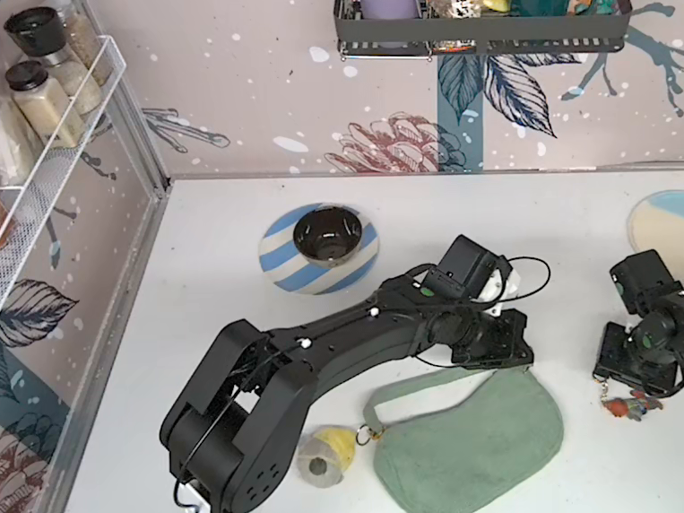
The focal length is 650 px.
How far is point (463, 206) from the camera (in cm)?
119.0
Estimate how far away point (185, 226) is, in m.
1.184
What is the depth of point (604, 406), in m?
0.924
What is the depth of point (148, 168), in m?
1.225
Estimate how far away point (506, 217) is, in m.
1.180
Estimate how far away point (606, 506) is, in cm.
85.5
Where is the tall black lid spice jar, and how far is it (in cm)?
(42, 34), 79.4 cm
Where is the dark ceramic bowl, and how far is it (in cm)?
(314, 229), 107.4 cm
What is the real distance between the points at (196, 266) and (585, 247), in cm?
66.3
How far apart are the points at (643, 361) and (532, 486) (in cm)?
23.2
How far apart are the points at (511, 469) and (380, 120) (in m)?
0.646
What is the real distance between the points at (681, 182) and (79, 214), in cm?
105.1
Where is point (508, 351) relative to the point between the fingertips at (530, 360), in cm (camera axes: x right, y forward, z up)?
-4.1, -10.0, 3.2
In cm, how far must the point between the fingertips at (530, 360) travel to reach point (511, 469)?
14.5
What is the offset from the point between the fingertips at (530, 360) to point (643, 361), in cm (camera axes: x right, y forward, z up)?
12.3, -9.7, 1.9
